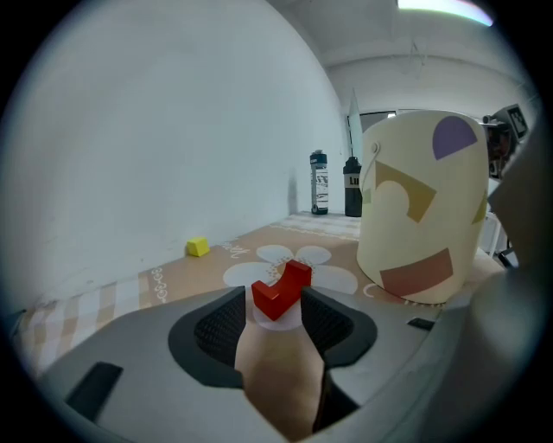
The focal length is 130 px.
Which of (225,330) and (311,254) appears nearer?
(225,330)

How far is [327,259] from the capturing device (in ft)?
0.66

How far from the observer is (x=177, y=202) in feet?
0.72

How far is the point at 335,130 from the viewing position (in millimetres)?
1223

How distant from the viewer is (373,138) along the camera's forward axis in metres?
0.11

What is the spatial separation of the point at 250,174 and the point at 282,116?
329 millimetres

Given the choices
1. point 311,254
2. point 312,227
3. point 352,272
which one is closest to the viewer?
point 352,272

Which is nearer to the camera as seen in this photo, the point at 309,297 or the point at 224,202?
the point at 309,297

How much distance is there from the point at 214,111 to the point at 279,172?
0.29 meters

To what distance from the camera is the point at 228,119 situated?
280 mm

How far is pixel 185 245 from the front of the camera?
0.775ft

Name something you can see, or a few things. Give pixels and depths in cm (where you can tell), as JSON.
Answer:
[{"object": "black cup", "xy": [353, 186], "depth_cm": 41.0}, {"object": "water bottle", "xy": [319, 184]}, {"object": "red notched block", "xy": [282, 290]}, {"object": "yellow block", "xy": [197, 248], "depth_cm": 22.9}, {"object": "round cream container", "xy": [423, 208]}]

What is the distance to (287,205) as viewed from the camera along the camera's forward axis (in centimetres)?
52.5

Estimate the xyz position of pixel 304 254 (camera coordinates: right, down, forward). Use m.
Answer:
(0.049, 0.060, 0.220)

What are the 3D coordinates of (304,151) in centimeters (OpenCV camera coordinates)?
(14.4, -35.7, 62.0)

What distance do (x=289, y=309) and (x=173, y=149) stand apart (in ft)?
1.08

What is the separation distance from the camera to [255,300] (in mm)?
116

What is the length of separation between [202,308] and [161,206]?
229 millimetres
